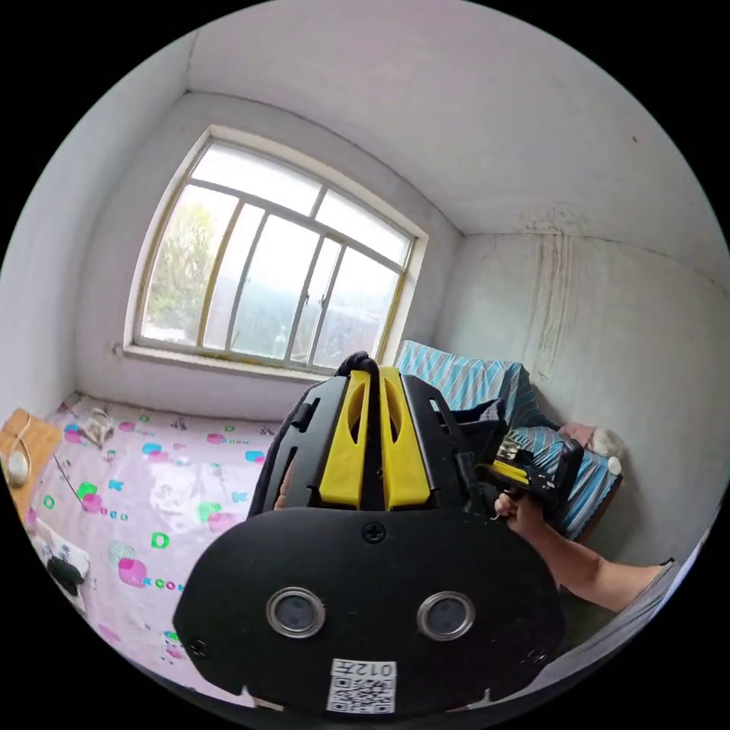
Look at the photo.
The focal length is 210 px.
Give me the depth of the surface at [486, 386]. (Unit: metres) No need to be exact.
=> ~1.4 metres
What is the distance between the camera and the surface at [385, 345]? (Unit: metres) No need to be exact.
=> ~2.5 metres
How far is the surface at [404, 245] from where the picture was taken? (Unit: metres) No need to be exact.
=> ~2.2 metres
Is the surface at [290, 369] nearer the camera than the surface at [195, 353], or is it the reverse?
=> the surface at [195, 353]
